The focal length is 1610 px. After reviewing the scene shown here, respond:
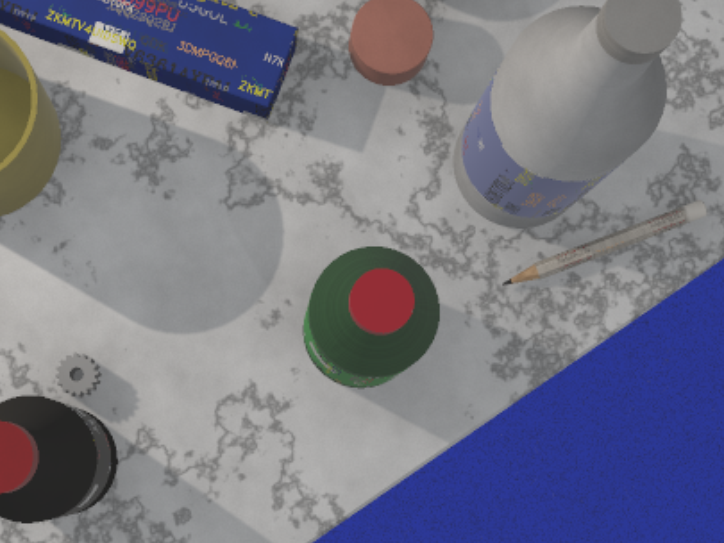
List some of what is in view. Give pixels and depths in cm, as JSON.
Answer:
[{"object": "box", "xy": [124, 16], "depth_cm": 88.4}, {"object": "gear", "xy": [68, 375], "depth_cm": 87.8}, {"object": "bottle", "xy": [38, 459], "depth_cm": 68.0}]

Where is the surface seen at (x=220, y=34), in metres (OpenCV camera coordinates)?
(-0.078, -0.131, 0.886)

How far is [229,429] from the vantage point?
0.900m

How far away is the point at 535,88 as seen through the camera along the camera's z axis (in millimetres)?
718

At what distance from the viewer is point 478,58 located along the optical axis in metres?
0.935

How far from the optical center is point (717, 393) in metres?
1.645

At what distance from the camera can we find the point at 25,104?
911 millimetres

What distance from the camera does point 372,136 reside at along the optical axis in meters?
0.925

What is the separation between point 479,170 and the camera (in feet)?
2.787

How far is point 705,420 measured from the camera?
164.1 centimetres

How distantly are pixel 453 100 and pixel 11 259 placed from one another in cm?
26.8

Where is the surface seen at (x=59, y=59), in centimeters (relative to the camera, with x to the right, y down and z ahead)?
(-17.4, -12.2, 91.9)
